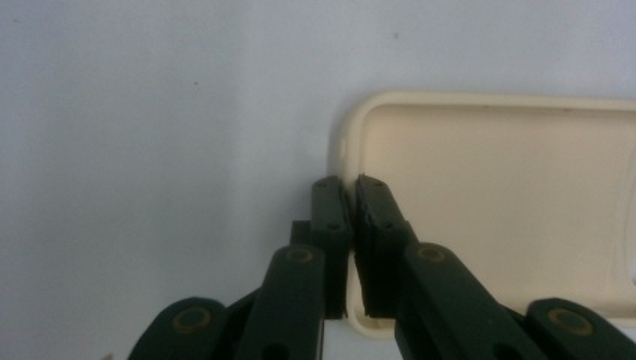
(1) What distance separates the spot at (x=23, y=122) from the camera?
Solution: 94 millimetres
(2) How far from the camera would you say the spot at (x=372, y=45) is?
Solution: 108 millimetres
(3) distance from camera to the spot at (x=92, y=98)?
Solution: 96 millimetres
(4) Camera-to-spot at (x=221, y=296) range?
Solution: 111 millimetres
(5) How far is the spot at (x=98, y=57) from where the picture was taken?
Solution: 95 millimetres
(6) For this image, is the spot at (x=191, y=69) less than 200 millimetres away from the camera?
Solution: Yes
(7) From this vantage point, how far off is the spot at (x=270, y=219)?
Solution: 111 millimetres
